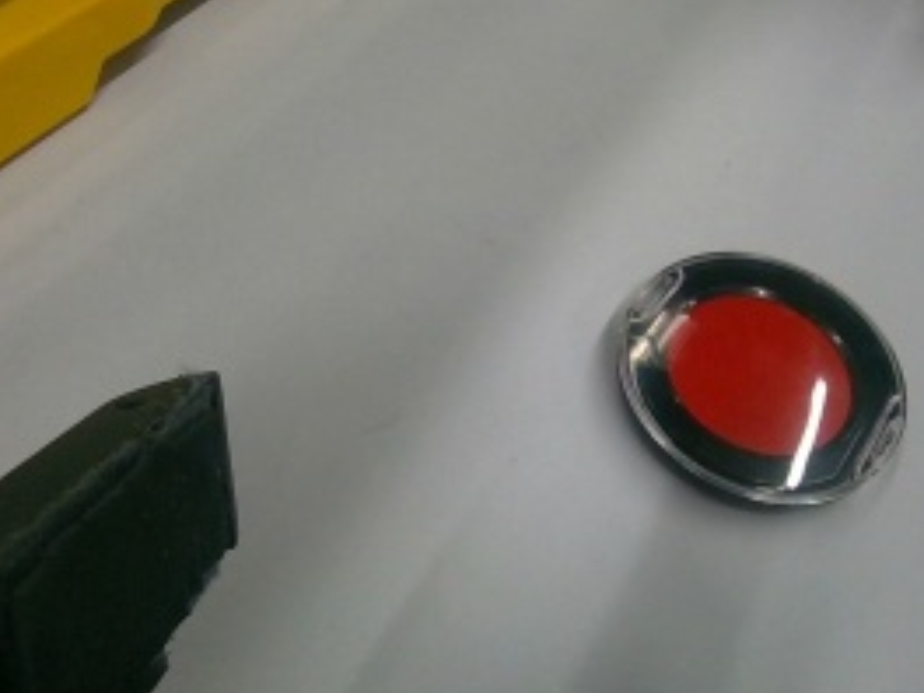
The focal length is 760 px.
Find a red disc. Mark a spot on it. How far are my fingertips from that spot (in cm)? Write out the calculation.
Where the fingertips would meet: pixel (597, 401), depth ≈ 11.4 cm
Red disc: pixel (761, 376), depth ≈ 16.6 cm
Forward = object depth - fingertip depth = 16.6 - 11.4 = 5.2 cm
Right of the fingertips ≈ 4.0 cm
Down from the fingertips ≈ -0.2 cm
Distance = √(forward² + right² + down²) = √(5.2² + 4.0² + (-0.2)²) = 6.6 cm
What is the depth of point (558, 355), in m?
0.174
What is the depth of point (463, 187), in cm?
20.2
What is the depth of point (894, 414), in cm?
16.4
